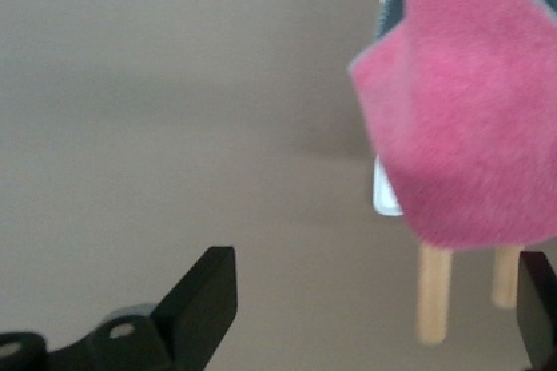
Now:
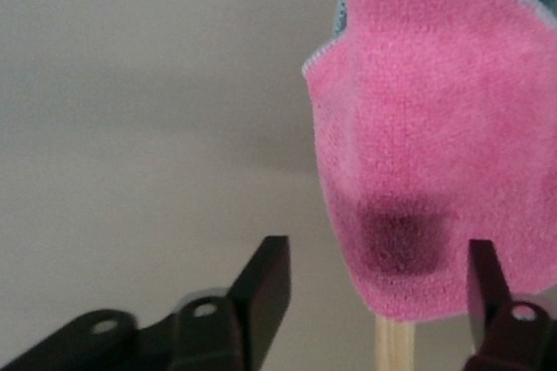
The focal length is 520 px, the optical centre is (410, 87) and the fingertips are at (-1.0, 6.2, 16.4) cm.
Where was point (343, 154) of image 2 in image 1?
[397, 123]
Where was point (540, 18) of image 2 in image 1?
[548, 17]
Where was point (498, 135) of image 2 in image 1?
[517, 104]
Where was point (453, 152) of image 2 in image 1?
[484, 115]
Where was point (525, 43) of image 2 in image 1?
[537, 35]
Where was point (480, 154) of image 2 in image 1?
[504, 118]
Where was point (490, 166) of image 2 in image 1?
[511, 129]
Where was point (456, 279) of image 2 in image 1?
[484, 217]
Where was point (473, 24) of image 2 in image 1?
[500, 19]
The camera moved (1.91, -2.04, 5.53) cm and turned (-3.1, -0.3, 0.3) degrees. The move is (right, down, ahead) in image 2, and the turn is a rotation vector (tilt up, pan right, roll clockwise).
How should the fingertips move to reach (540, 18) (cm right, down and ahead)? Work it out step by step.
In image 1: (548, 17)
Lens distortion: small
With the camera's turn undone = (548, 17) rotated by (3.1, 0.3, -0.3) degrees = (552, -13)
Disparity in y = -13 − 18 = -31 px
Pixels from centre = -13 − 87 = -100 px
Depth = (focal length × move down − pixels from centre × move ahead) / disparity = (520 × (-2.04) − (-100) × 5.53) / (-31) = (-1060.8 − (-553)) / (-31) = -507.8 / (-31) = 16.4 cm
Right of the camera = (x − centre x) × depth / focal length = (540 − 410) × 16.4 / 520 = 4.1 cm
Down from the camera = (y − centre y) × depth / focal length = (18 − 87) × 16.4 / 520 = -2.2 cm
From the fingertips = (right, down, depth) − fingertips = (4.1, -2.2, 16.4) − (-1.0, 6.2, 16.4) = (5.1, -8.4, 0.0) cm
Is that point where the fingertips would close? no
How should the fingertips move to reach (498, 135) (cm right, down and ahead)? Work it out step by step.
In image 1: (517, 104)
Lens distortion: small
With the camera's turn undone = (517, 104) rotated by (3.1, 0.3, -0.3) degrees = (520, 75)
Disparity in y = 75 − 135 = -60 px
Pixels from centre = 75 − 87 = -12 px
Depth = (focal length × move down − pixels from centre × move ahead) / disparity = (520 × (-2.04) − (-12) × 5.53) / (-60) = (-1060.8 − (-66.36)) / (-60) = -994.44 / (-60) = 16.6 cm
Right of the camera = (x − centre x) × depth / focal length = (498 − 410) × 16.6 / 520 = 2.8 cm
Down from the camera = (y − centre y) × depth / focal length = (135 − 87) × 16.6 / 520 = 1.5 cm
From the fingertips = (right, down, depth) − fingertips = (2.8, 1.5, 16.6) − (-1.0, 6.2, 16.4) = (3.8, -4.7, 0.2) cm
Is that point where the fingertips would close? no
